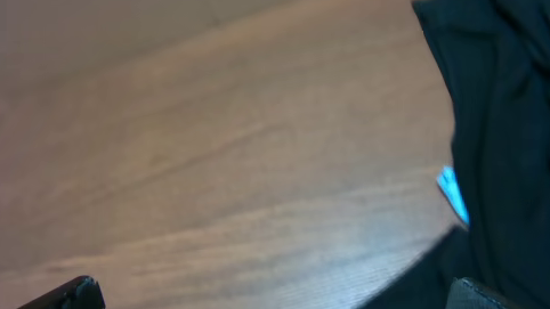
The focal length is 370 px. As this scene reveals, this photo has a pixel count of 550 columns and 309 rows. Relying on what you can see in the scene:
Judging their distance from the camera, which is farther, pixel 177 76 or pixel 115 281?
pixel 177 76

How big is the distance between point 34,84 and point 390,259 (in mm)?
695

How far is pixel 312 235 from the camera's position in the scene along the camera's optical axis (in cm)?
38.5

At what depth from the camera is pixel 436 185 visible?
14.87 inches

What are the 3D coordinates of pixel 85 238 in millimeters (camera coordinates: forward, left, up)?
(465, 241, -107)

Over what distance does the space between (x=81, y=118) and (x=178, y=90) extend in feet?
0.582

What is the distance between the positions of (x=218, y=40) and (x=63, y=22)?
0.821 feet

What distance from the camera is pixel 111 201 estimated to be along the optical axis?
0.488 metres

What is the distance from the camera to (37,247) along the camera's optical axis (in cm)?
47.9

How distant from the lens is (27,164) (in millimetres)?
581

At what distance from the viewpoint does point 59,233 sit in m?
0.482

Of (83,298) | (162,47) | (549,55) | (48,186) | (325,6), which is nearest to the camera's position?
(83,298)

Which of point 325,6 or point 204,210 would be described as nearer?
point 204,210

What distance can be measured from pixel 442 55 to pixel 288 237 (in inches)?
11.70

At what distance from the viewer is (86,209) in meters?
0.493

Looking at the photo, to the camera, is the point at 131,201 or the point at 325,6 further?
the point at 325,6

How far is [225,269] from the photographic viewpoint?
39.0 cm

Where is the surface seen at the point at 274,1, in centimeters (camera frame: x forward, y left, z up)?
(62.4, 0.1, 25.6)

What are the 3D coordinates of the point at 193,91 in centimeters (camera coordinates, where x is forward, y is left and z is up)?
(56.8, 12.5, 9.6)

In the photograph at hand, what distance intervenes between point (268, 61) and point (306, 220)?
0.888 feet

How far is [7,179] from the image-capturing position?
575mm

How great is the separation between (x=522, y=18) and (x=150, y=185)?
19.59 inches

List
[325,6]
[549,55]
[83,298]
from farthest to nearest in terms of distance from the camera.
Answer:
[325,6], [549,55], [83,298]
